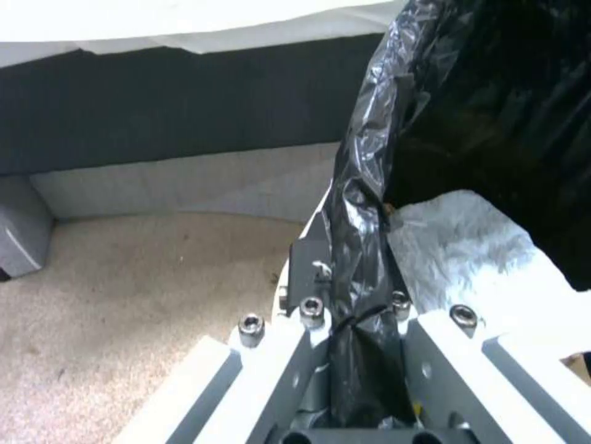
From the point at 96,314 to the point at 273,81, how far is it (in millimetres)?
437

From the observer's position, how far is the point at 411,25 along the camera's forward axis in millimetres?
137

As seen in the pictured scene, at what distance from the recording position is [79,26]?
27.6 centimetres

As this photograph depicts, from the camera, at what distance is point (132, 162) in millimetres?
450

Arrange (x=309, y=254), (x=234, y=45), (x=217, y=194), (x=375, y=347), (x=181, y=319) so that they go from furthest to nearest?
1. (x=217, y=194)
2. (x=181, y=319)
3. (x=234, y=45)
4. (x=309, y=254)
5. (x=375, y=347)

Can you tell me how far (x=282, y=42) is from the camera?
14.20 inches

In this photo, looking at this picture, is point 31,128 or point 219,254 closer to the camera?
point 31,128

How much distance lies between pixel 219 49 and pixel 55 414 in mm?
459

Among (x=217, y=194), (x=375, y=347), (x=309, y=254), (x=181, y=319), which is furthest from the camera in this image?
(x=217, y=194)

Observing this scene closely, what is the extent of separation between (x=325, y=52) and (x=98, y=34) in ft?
0.819

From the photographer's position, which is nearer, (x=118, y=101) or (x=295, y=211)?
(x=118, y=101)

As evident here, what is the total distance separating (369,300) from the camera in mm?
94

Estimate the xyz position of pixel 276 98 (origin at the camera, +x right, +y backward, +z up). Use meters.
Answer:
(-0.022, -0.411, 0.129)

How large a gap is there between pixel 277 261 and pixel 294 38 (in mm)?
328

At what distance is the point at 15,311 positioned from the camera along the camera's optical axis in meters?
0.526

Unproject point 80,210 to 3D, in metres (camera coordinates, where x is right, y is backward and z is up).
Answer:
(-0.455, -0.637, 0.023)

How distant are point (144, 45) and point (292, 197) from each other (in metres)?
0.343

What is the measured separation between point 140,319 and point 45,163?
23.2 centimetres

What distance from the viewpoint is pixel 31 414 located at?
0.436 m

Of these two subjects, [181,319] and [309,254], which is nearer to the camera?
[309,254]

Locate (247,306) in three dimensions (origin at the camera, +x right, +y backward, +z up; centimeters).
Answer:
(-8.1, -54.2, -11.0)

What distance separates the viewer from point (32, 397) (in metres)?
0.450

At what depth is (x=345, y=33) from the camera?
366 mm
